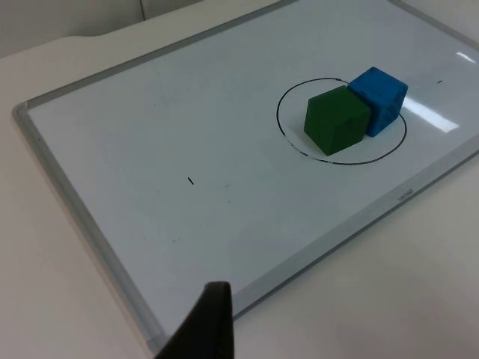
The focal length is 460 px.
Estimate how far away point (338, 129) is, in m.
0.488
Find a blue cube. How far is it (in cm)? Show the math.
Location: (382, 98)
Endpoints: (361, 74), (394, 119)
Size in pixels = √((394 − 361)² + (119 − 74)²) = 56 px
Physical size ≈ 6.6 cm
Depth = focal length × physical size ÷ size in pixels = 460 × 6.6 ÷ 56 = 54.2 cm
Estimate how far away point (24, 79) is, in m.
0.623
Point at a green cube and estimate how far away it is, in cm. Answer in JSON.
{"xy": [337, 120], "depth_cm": 48.4}
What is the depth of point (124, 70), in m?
0.629
